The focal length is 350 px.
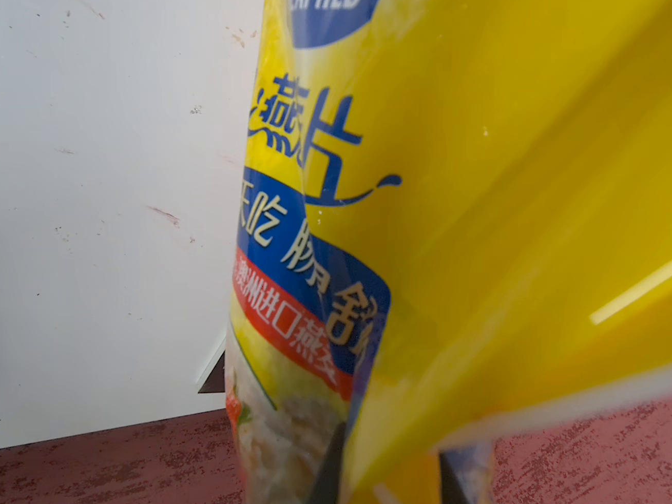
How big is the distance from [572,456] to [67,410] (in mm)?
702

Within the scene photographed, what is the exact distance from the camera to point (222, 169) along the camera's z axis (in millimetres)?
326

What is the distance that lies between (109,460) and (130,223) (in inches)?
15.78

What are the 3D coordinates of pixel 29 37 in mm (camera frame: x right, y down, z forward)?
(-184, -122, 234)

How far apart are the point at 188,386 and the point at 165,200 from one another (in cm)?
29.4

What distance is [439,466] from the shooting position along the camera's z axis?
7.6cm

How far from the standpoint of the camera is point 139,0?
0.236m

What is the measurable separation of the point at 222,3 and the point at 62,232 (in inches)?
8.58

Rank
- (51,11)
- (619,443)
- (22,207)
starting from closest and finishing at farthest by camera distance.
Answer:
(51,11)
(22,207)
(619,443)

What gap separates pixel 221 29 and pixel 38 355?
0.355m

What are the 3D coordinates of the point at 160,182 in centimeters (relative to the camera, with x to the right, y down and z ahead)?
(-14.6, -5.6, 31.7)

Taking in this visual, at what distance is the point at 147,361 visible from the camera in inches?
17.98

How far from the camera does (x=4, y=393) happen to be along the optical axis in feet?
1.358

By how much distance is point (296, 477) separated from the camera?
102 mm

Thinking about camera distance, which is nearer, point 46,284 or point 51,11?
point 51,11

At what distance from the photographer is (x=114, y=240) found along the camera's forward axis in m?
0.340

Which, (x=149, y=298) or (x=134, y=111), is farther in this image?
(x=149, y=298)

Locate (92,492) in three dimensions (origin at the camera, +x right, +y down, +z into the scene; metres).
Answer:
(-0.322, 0.302, 0.520)

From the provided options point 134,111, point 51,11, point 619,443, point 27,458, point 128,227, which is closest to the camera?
point 51,11

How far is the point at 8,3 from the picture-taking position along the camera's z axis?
222 millimetres

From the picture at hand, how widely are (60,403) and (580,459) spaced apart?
27.99 inches

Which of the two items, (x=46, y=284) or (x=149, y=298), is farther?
(x=149, y=298)

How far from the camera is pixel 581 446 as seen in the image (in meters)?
0.496
